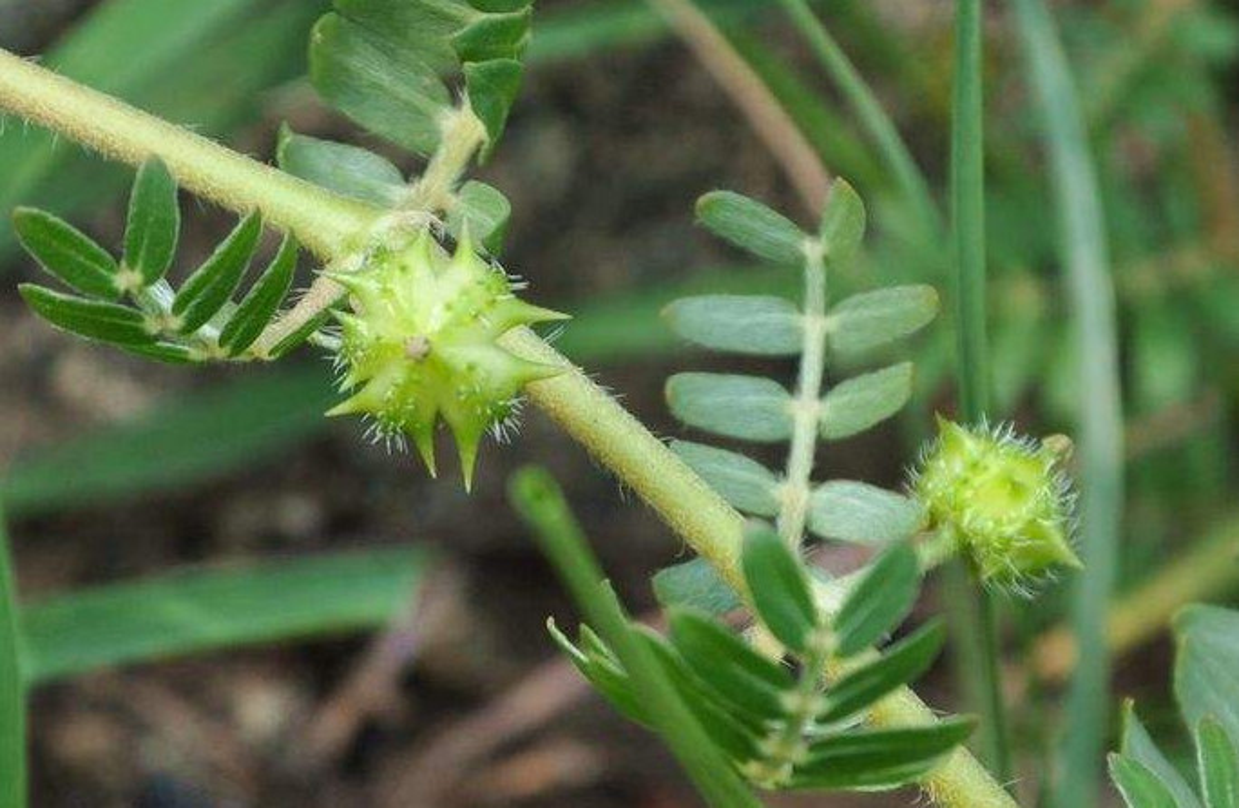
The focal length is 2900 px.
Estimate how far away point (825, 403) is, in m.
0.168
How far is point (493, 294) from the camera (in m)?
0.144
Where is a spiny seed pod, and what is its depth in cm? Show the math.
Location: (433, 346)
Edges: (404, 249), (470, 484)
Size in the image = sqrt((470 - 404)^2 + (484 - 249)^2) = 244 px
True size ≈ 1.2 cm
Distance from the camera = focal length * true size / size in the image = 2900 * 1.2 / 244 = 14.3 cm
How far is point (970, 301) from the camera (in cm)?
17.6
